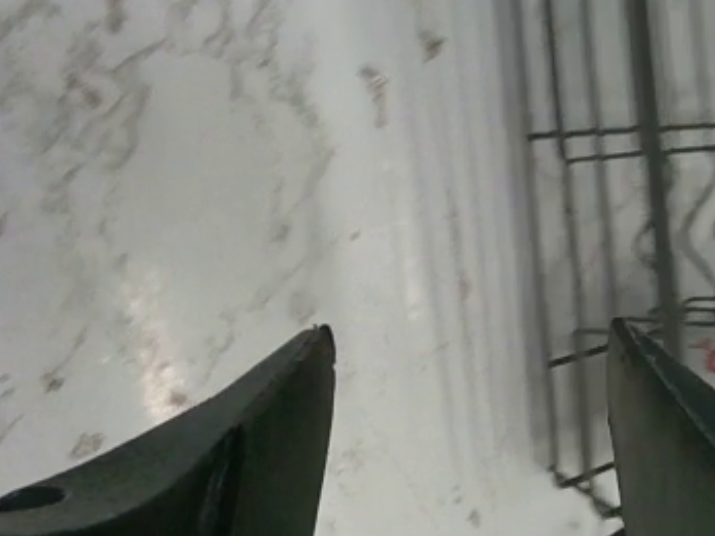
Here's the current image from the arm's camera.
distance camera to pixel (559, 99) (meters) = 0.404
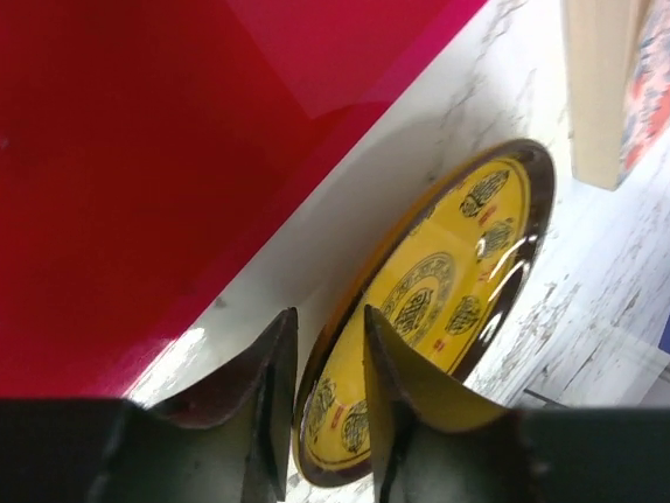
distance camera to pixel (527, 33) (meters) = 0.170
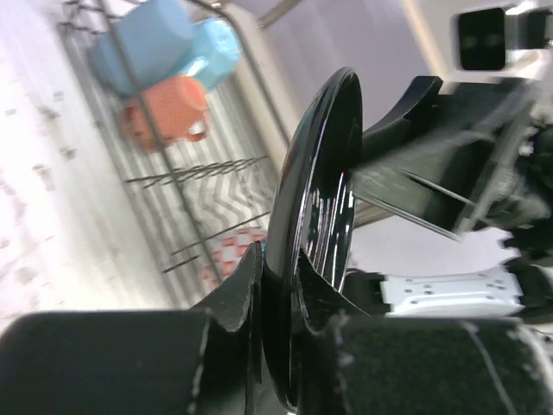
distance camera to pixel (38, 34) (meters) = 0.366
